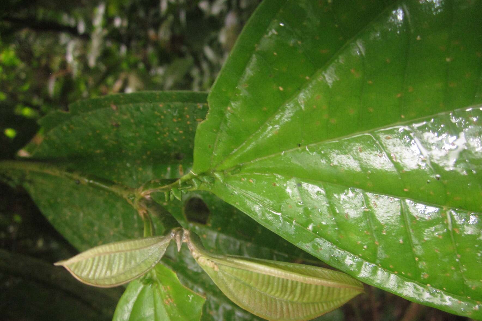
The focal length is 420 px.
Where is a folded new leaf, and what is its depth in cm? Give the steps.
Pixel: (275, 285)
Opposite edges: (191, 254), (347, 300)
Apparent size = √((347 − 191)² + (300 − 254)²) = 163 px
Physical size ≈ 5.7 cm
Depth = focal length × physical size ÷ apparent size = 420 × 5.7 ÷ 163 = 14.7 cm
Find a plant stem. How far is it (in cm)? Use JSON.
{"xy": [45, 170], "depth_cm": 22.8}
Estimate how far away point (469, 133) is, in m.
0.15
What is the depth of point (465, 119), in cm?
14.6
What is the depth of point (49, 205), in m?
0.25
